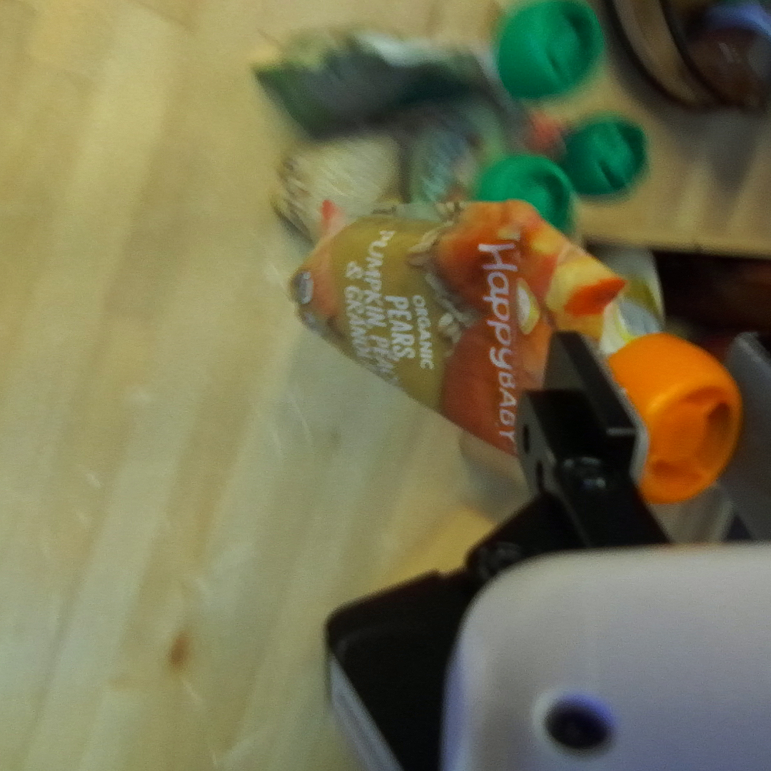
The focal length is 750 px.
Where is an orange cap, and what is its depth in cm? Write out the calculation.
Pixel: (673, 378)
Edges: (662, 333), (701, 491)
Size in pixels = √((701 - 662)² + (491 - 333)²) = 163 px
Real size ≈ 3.4 cm
Distance from the camera = focal length · real size / size in pixels = 750 · 3.4 / 163 = 15.6 cm
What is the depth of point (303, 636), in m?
0.435
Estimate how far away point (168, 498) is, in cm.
36.8
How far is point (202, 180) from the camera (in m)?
0.335
